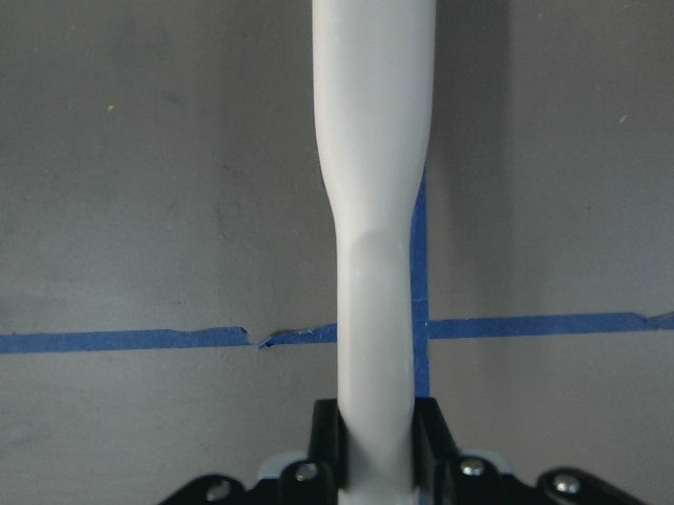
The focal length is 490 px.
Are the camera and the spot at x=7, y=202 less than 40 centimeters apart? yes
Estimate the distance between the camera and the spot at x=513, y=350. (in centimetres) 23.7 centimeters
How far does the spot at x=513, y=350 sit from the spot at x=173, y=453, in centimetres? 18.0 centimeters
